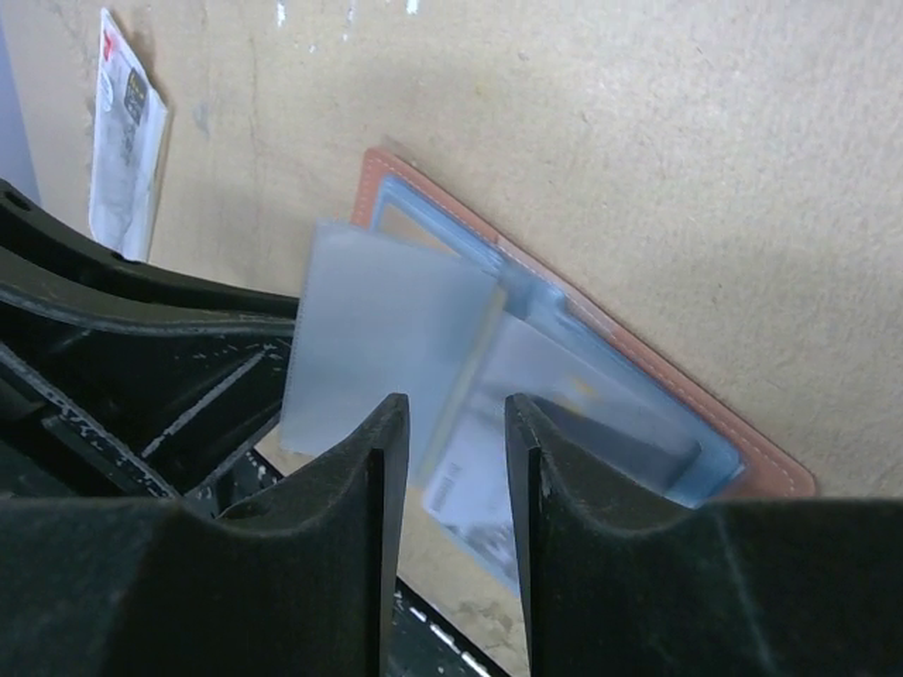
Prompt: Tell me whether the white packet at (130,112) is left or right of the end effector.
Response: Left.

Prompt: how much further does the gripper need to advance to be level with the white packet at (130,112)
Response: 210 millimetres.

